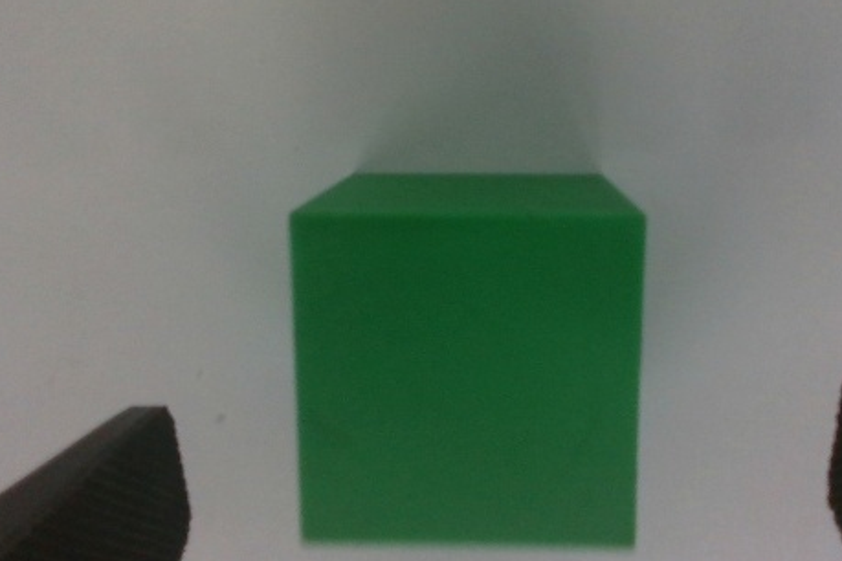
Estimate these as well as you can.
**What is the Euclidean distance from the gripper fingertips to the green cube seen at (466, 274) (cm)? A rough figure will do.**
3 centimeters

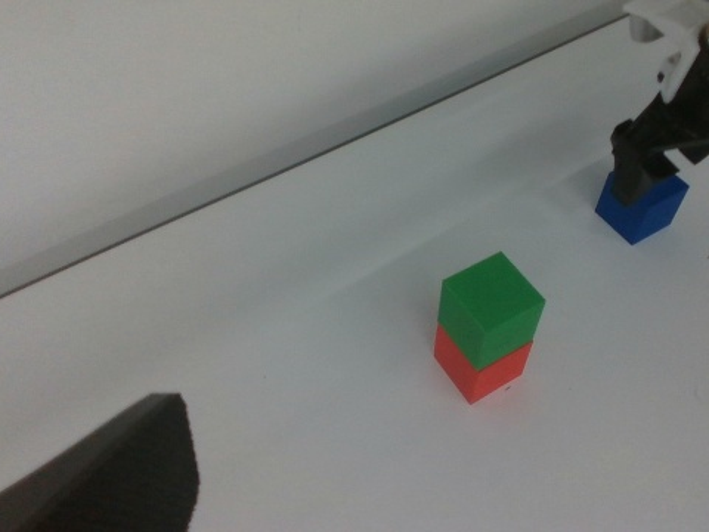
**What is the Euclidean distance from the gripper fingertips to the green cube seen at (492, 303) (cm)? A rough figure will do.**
31 centimeters

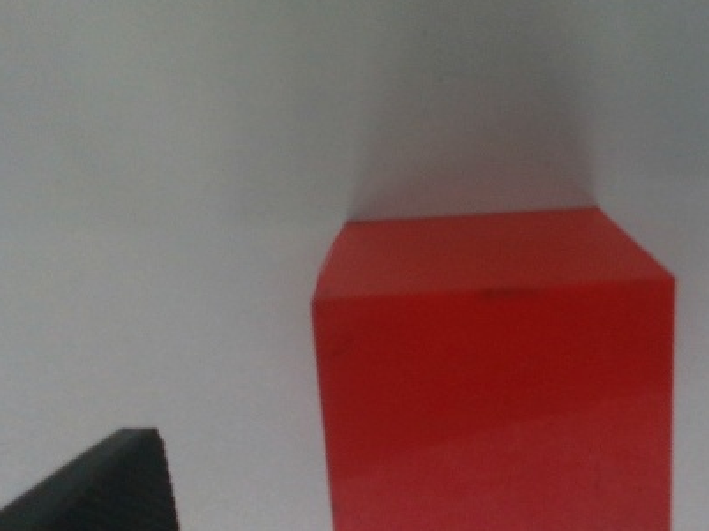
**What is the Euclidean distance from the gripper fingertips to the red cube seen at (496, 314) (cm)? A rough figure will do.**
3 centimeters

